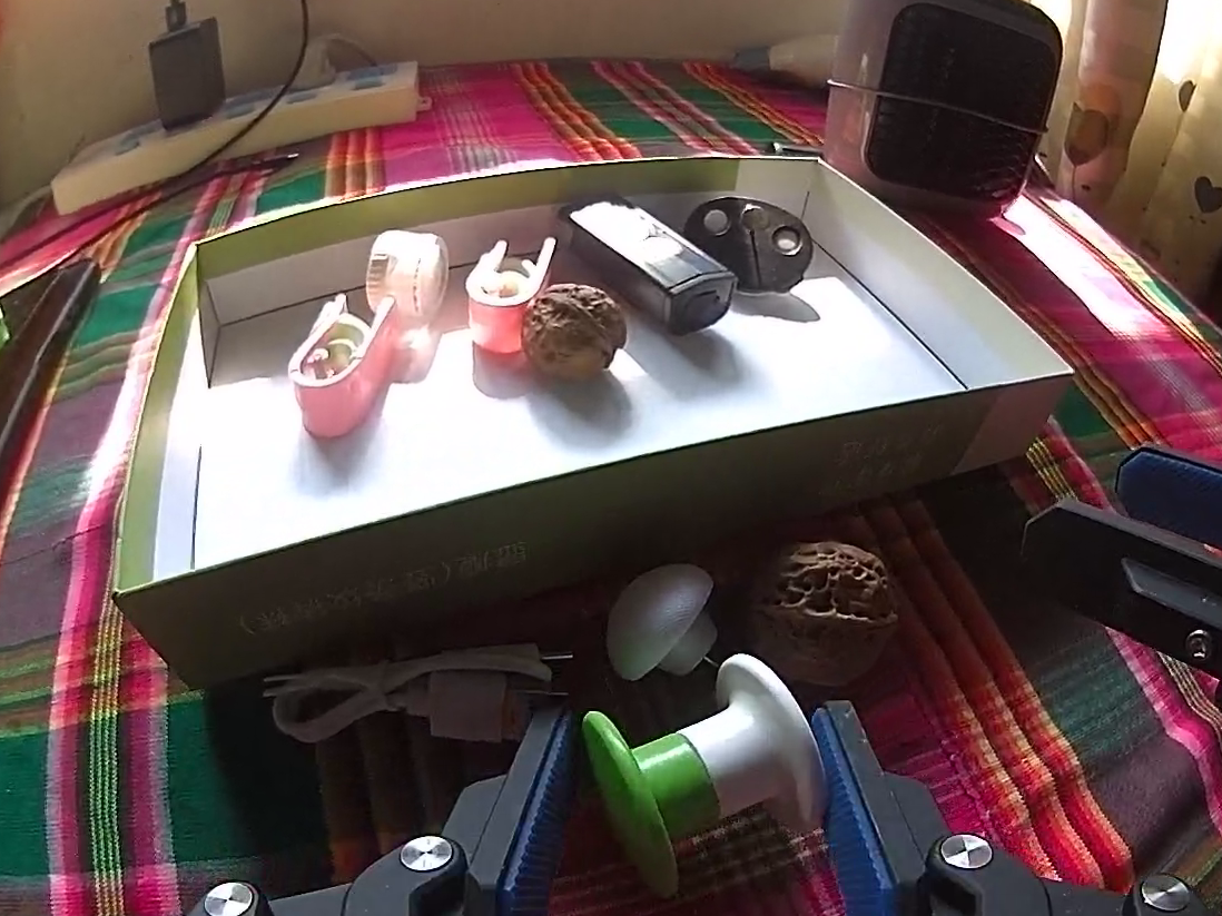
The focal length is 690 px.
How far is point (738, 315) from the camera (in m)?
0.223
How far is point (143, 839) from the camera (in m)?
0.098
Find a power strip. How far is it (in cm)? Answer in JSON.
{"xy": [248, 135], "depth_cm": 28.8}
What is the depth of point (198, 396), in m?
0.160
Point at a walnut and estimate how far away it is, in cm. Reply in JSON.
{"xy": [820, 609], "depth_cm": 13.1}
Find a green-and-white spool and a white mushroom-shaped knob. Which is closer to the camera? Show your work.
Green-and-white spool: pixel (703, 774), depth ≈ 10.3 cm
White mushroom-shaped knob: pixel (659, 612), depth ≈ 12.4 cm
Comparison: 10.3 < 12.4
Answer: green-and-white spool
